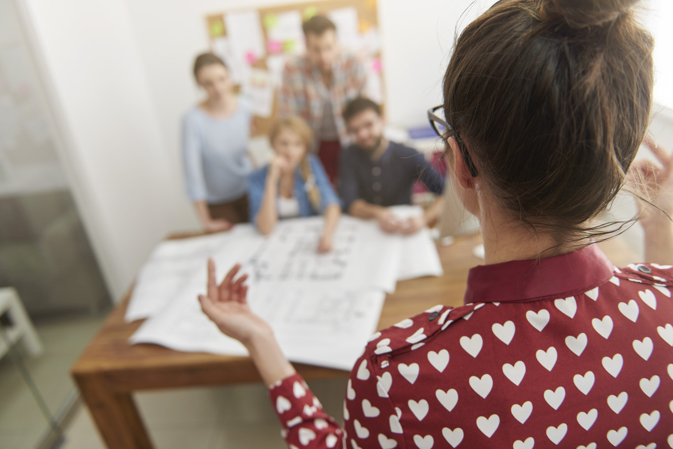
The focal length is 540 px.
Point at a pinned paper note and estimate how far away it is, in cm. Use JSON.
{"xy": [245, 36], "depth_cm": 323.8}
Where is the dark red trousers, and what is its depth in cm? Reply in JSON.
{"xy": [330, 159], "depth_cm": 286.5}
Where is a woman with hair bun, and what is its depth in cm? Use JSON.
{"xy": [217, 147], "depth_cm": 247.9}
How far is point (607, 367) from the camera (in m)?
0.851
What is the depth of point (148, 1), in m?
3.164
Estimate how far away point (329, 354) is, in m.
1.307
